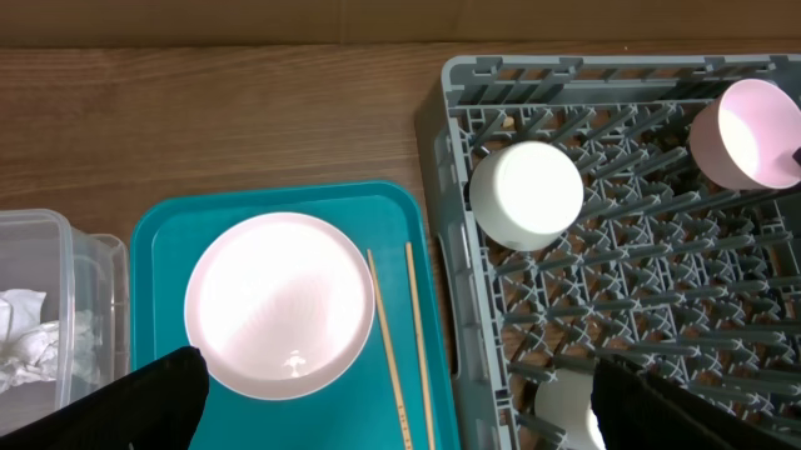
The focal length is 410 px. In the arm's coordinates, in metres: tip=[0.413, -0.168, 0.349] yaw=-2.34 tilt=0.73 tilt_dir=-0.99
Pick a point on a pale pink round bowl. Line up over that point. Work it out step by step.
Pale pink round bowl: pixel (279, 305)
Spot straight below the gripper: (336, 339)
Gap right in the picture ≈ -0.061 m
Gap up in the picture ≈ 0.034 m
Picture right, in the arm's axes = (cos(yaw), sin(yaw)) = (cos(-2.34), sin(-2.34)) = (-0.696, -0.718)
Picture up, in the arm's axes = (-sin(yaw), cos(yaw)) = (0.718, -0.696)
Move = gap right * picture right + gap up * picture up = -0.061 * (-0.696, -0.718) + 0.034 * (0.718, -0.696) = (0.067, 0.020) m
New position = tip + move = (0.413, -0.168) + (0.067, 0.020) = (0.480, -0.148) m
Length of the move = sqrt(0.067^2 + 0.020^2) = 0.070 m
Lined up before the move (within 0.02 m)? 0.070 >= 0.02, so no
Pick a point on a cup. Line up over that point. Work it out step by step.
Cup: pixel (527, 186)
Spot straight below the gripper: (336, 339)
Gap right in the picture ≈ 0.174 m
Gap up in the picture ≈ 0.149 m
Picture right, in the arm's axes = (cos(yaw), sin(yaw)) = (cos(-2.34), sin(-2.34)) = (-0.696, -0.718)
Picture up, in the arm's axes = (-sin(yaw), cos(yaw)) = (0.718, -0.696)
Move = gap right * picture right + gap up * picture up = 0.174 * (-0.696, -0.718) + 0.149 * (0.718, -0.696) = (-0.014, -0.229) m
New position = tip + move = (0.413, -0.168) + (-0.014, -0.229) = (0.399, -0.397) m
Length of the move = sqrt((-0.014)^2 + (-0.229)^2) = 0.229 m
Lined up before the move (within 0.02 m)? 0.229 >= 0.02, so no
